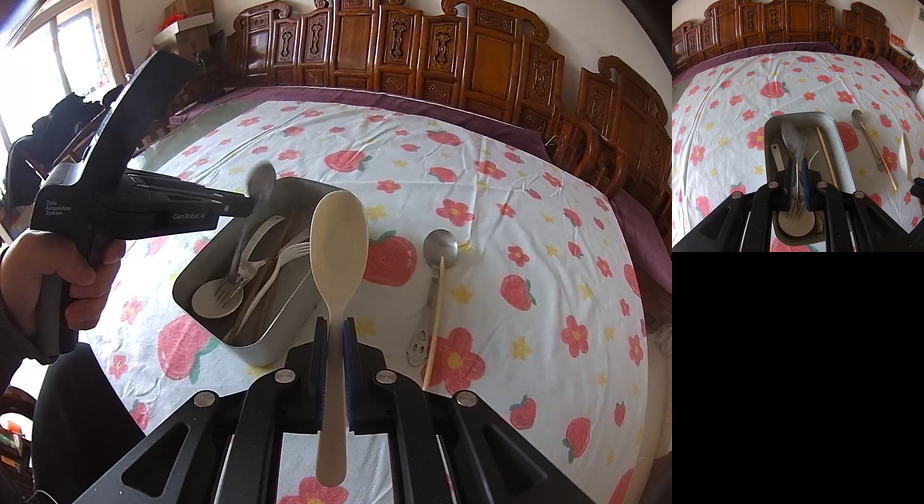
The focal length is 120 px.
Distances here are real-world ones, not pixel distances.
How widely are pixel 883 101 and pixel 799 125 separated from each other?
328mm

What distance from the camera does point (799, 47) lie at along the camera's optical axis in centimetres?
83.8

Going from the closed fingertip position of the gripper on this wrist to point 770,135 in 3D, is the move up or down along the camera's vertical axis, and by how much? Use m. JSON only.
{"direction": "up", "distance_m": 0.023}

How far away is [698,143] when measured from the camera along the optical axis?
0.223m

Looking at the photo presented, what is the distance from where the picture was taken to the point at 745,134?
244 mm

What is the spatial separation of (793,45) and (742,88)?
791 millimetres

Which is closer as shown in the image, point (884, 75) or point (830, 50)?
point (884, 75)

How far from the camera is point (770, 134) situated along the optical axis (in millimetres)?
220

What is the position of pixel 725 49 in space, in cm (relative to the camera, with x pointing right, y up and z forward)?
(-72.1, 78.0, 85.8)

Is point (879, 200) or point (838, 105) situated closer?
point (879, 200)

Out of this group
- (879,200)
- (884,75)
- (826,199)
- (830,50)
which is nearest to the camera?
(826,199)

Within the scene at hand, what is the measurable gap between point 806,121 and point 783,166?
0.096 meters

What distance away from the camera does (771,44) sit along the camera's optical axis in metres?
0.884

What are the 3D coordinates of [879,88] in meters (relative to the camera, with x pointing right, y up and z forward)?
(0.328, 0.153, 0.382)

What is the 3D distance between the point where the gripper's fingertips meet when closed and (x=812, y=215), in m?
0.099

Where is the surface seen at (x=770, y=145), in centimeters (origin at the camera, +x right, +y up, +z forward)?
(-5.2, -3.7, 22.0)

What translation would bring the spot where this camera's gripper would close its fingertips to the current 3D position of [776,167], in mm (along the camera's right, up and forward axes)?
(-37, -29, 65)

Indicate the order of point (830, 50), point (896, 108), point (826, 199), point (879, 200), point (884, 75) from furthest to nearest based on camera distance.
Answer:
point (830, 50) → point (884, 75) → point (896, 108) → point (879, 200) → point (826, 199)

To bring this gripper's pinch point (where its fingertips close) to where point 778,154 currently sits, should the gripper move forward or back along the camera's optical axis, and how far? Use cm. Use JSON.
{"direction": "forward", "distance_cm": 7.4}

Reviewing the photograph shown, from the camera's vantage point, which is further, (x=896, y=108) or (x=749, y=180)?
(x=896, y=108)

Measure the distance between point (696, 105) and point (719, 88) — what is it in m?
0.106

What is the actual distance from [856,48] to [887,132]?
2.340 feet

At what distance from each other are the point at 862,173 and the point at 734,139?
28.1cm

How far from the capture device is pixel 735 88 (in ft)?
1.103

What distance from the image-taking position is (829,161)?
0.214m

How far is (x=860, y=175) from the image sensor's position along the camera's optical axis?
20.1 cm

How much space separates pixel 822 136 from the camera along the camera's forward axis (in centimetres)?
24.3
